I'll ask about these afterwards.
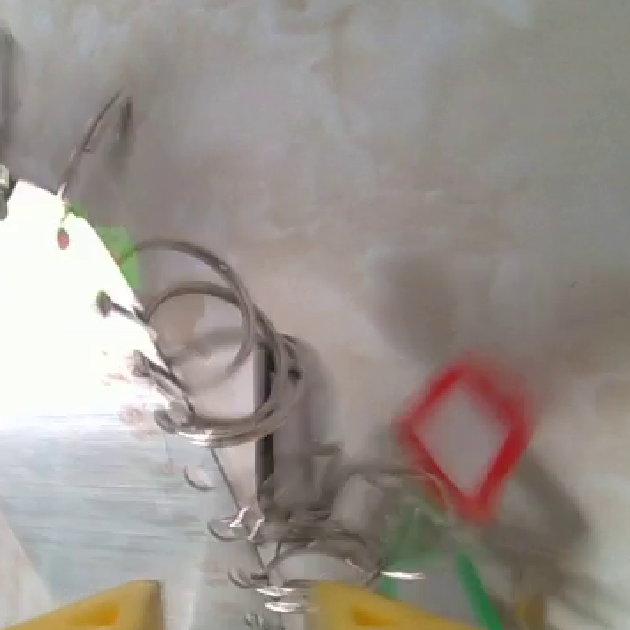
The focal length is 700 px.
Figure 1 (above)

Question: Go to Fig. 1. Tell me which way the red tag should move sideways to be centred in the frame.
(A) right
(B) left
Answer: B

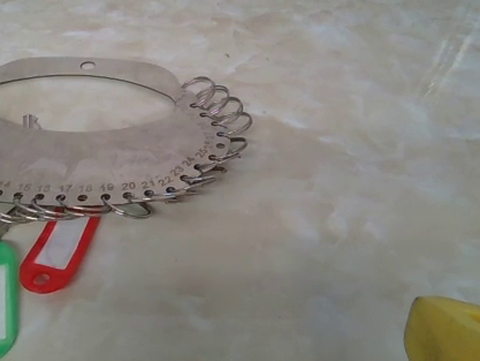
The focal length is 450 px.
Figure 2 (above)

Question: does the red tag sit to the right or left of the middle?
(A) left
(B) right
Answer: A

